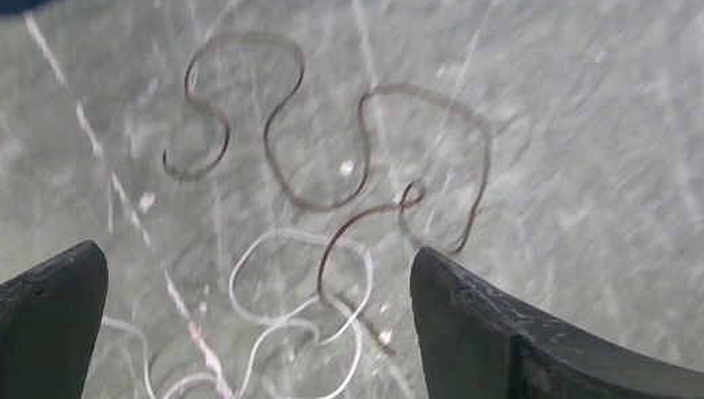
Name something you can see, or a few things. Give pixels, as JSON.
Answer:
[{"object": "white cable", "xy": [277, 323]}, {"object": "dark cable", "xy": [368, 148]}]

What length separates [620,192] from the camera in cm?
40.3

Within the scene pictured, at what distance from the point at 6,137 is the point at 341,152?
0.580 feet

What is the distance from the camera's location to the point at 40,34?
0.291m

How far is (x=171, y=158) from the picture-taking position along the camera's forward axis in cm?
29.8

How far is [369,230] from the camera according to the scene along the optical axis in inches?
12.92

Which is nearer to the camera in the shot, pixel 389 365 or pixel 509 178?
pixel 389 365

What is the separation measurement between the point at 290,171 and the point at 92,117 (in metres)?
0.109

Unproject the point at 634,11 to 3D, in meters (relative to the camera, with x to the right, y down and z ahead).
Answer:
(0.211, -0.142, 0.465)

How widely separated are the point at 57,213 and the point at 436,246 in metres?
0.203

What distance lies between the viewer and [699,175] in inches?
17.08

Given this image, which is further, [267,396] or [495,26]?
[495,26]

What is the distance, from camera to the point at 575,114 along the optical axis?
410 mm

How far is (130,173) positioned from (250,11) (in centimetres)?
12.4

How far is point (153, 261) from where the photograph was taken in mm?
280

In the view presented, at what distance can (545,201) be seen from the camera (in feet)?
1.242

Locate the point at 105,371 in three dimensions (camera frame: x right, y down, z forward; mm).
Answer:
(-113, 79, 257)

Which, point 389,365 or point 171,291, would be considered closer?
point 171,291
